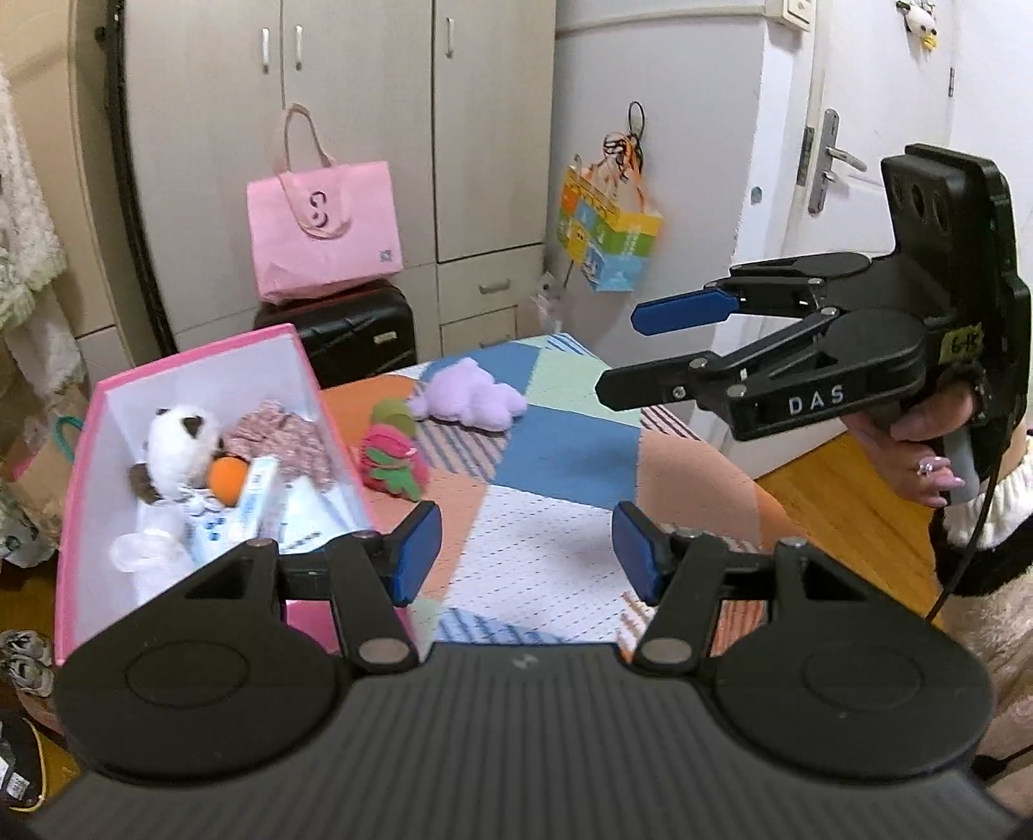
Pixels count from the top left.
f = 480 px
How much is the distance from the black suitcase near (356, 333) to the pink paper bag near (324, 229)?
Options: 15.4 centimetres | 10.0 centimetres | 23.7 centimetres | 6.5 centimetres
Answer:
23.7 centimetres
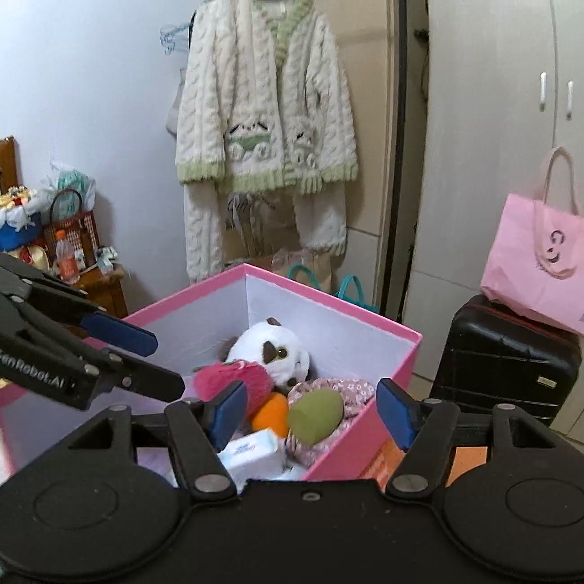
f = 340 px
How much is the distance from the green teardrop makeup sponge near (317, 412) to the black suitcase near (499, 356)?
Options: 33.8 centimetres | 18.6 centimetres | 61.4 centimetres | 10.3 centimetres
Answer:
61.4 centimetres
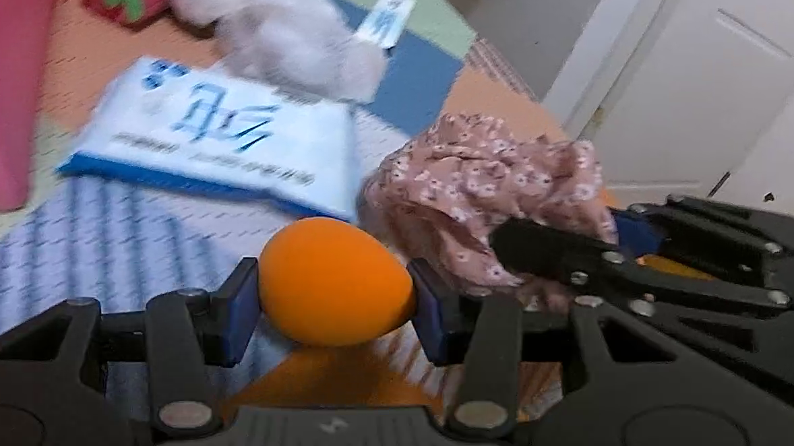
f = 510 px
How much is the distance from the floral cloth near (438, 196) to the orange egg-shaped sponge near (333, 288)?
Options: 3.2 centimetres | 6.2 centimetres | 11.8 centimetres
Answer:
6.2 centimetres
